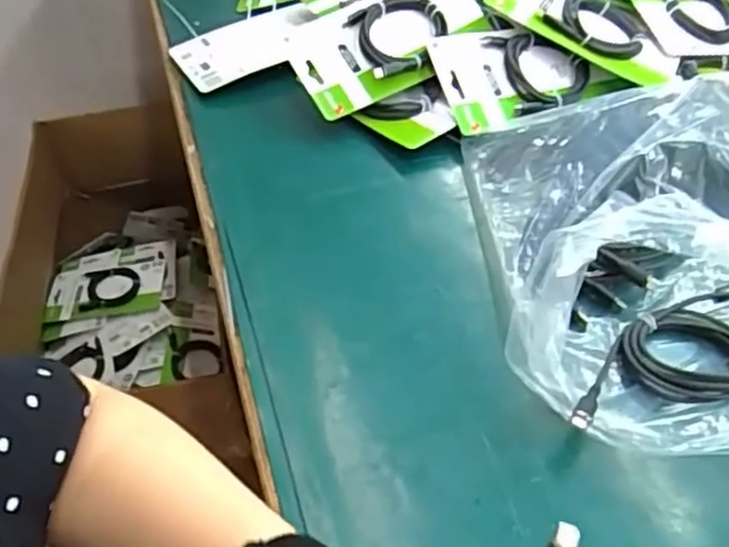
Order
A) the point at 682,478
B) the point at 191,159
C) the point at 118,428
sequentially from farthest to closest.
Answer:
the point at 191,159 → the point at 682,478 → the point at 118,428

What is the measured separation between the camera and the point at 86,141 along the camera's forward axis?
47.15 inches

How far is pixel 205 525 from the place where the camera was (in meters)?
0.34

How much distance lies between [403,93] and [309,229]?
0.16 meters

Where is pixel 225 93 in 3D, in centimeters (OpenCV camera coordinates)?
(-13.0, -17.0, 68.2)

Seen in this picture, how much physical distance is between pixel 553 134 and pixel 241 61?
31.3 cm

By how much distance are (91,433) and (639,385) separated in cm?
31.4

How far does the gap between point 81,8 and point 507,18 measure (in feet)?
2.60

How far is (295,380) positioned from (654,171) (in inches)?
10.36

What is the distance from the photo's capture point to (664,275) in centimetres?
49.5

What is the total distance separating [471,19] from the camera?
65.9 centimetres

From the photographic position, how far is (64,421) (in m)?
0.35

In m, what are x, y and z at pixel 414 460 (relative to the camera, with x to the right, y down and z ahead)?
(0.029, 0.108, 0.414)

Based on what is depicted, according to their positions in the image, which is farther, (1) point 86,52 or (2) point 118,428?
(1) point 86,52

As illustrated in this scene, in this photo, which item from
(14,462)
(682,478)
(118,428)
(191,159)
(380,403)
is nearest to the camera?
(14,462)

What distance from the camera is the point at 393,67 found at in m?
0.63

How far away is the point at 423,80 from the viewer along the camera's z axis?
2.093 feet

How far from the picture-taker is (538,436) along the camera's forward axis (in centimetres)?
42.1

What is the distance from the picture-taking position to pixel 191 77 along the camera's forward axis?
696 mm

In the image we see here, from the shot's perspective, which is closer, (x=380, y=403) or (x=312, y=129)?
(x=380, y=403)

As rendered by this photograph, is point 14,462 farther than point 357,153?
No

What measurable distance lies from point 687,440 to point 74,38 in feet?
3.70

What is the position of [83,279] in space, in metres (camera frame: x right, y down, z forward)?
(-0.438, 0.009, 1.136)
